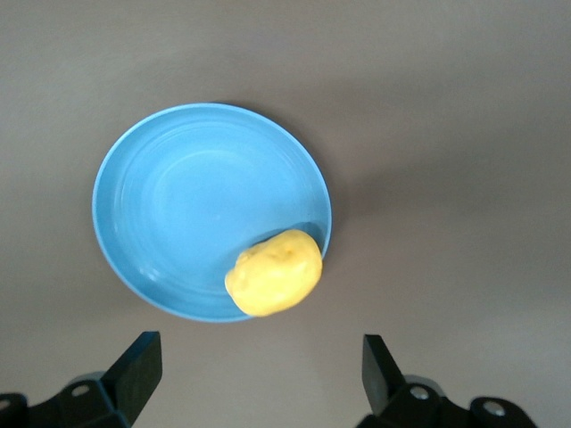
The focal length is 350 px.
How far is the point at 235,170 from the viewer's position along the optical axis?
298 millimetres

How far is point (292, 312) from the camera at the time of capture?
0.359 meters

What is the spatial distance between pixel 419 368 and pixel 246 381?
7.83 inches

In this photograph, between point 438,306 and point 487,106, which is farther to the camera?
point 438,306

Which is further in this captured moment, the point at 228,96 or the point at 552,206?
the point at 552,206

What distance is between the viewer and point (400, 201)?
32.0cm

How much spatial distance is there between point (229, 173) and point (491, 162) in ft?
0.770

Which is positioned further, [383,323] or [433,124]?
[383,323]

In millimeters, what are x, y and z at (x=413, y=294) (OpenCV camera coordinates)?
(131, 82, 357)

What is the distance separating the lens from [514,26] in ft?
0.889

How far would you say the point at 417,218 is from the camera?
326mm

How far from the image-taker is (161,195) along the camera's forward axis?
0.303 meters

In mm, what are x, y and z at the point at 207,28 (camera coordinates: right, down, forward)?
(-61, -143, 262)

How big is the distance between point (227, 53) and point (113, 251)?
0.641 feet

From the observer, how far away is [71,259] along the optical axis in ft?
1.071

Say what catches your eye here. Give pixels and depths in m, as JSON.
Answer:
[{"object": "plate", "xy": [177, 204], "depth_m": 0.307}]

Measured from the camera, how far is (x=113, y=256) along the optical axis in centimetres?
30.5

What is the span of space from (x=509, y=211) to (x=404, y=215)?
103 millimetres
